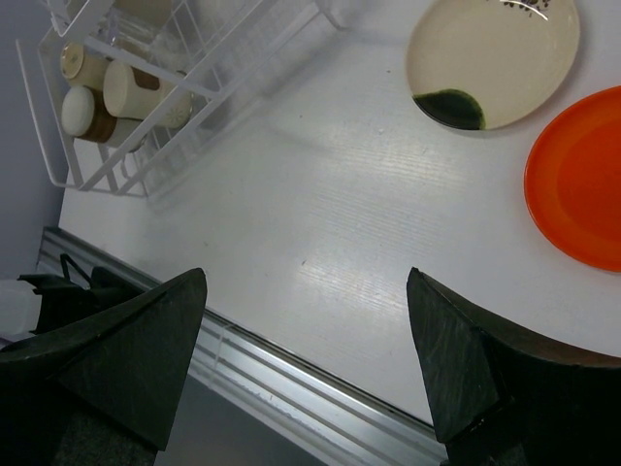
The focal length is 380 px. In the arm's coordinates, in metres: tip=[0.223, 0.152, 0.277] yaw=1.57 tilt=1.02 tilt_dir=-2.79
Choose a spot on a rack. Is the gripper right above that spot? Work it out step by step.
Rack: pixel (243, 31)
Where the gripper would land: (449, 261)
Offset right in the picture ~ -0.181 m
Offset up in the picture ~ 0.239 m
Picture right, in the arm's axes = (cos(yaw), sin(yaw)) = (cos(1.57), sin(1.57)) = (0.001, 1.000)
Picture up, in the arm's axes = (-sin(yaw), cos(yaw)) = (-1.000, 0.001)
Move = offset right * picture right + offset up * picture up = -0.181 * (0.001, 1.000) + 0.239 * (-1.000, 0.001) = (-0.239, -0.181) m
Target = tip + move = (0.223, 0.152) + (-0.239, -0.181) = (-0.016, -0.029) m
Length of the move = sqrt((-0.239)**2 + (-0.181)**2) = 0.300 m
Lined up (within 0.02 m)? 0.300 >= 0.02, so no
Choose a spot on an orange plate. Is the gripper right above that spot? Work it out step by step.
Orange plate: pixel (572, 177)
Where the gripper would land: (449, 261)
Offset right in the picture ~ 0.106 m
Offset up in the picture ~ 0.073 m
Picture right, in the arm's axes = (cos(yaw), sin(yaw)) = (cos(1.57), sin(1.57)) = (0.001, 1.000)
Picture up, in the arm's axes = (-sin(yaw), cos(yaw)) = (-1.000, 0.001)
Move = offset right * picture right + offset up * picture up = 0.106 * (0.001, 1.000) + 0.073 * (-1.000, 0.001) = (-0.073, 0.106) m
Target = tip + move = (0.223, 0.152) + (-0.073, 0.106) = (0.150, 0.258) m
Length of the move = sqrt((-0.073)**2 + 0.106**2) = 0.129 m
Lined up (within 0.02 m)? 0.129 >= 0.02, so no
